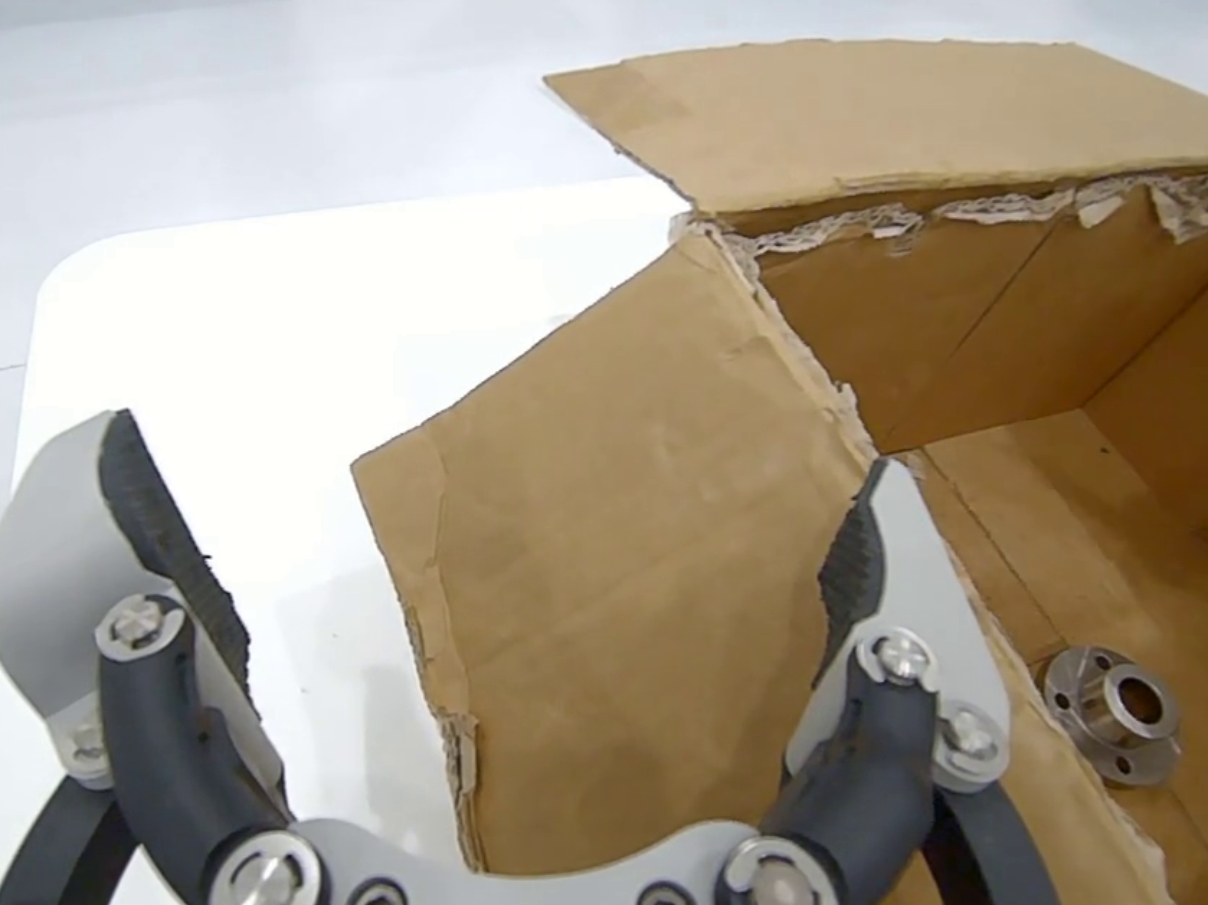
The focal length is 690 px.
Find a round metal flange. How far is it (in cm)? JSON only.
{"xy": [1115, 707], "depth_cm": 25.0}
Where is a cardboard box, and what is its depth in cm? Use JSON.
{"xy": [1154, 348], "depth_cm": 33.0}
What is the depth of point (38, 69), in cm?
167.8
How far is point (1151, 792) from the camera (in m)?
0.252
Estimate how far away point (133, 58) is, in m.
1.733
